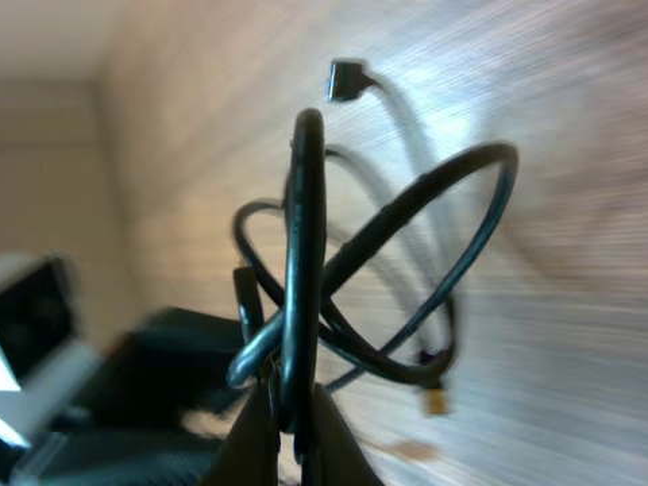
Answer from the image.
What distance separates the point at (454, 255) from the point at (72, 26), in centimeters? Format: JSON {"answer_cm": 63.3}
between the point at (22, 289) and the point at (509, 20) which is further from camera
Format: JSON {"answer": "point at (509, 20)"}
How far from the camera would you say the point at (454, 255) is, in centimeters? Format: JSON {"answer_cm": 27.5}
